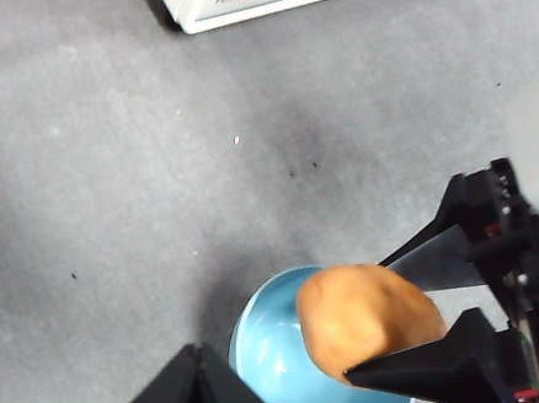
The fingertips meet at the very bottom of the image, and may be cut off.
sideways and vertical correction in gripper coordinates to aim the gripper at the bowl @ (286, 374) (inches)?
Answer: right: 2.4; down: 5.6
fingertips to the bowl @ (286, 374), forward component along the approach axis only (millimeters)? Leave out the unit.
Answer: 223
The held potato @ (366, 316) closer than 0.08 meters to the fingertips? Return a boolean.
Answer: false
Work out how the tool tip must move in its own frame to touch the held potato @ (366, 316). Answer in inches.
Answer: right: 3.2; down: 2.1; forward: 5.3
